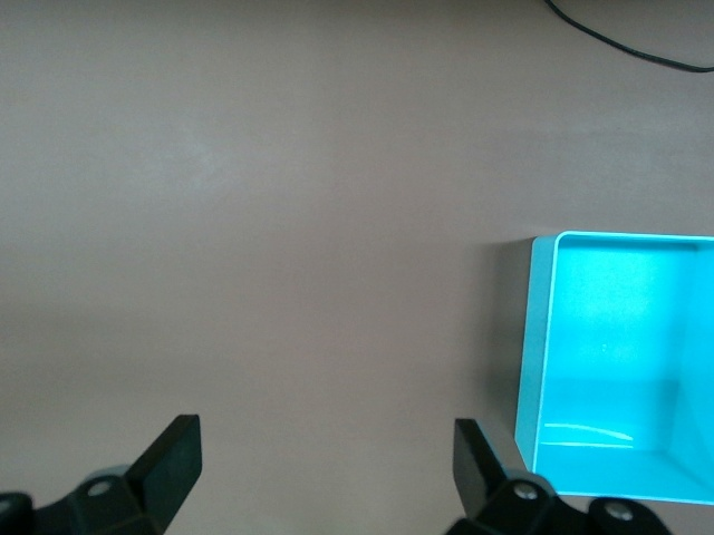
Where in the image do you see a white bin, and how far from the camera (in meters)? This photo doesn't show any white bin.
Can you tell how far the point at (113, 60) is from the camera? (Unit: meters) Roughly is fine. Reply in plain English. The estimated depth of the point at (113, 60) from the camera is 0.57 m.
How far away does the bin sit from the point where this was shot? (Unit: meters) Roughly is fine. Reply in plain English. From the viewpoint of this photo, the bin is 0.56 m away.
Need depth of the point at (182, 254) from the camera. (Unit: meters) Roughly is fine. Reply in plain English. The point at (182, 254) lies at roughly 0.60 m from the camera.
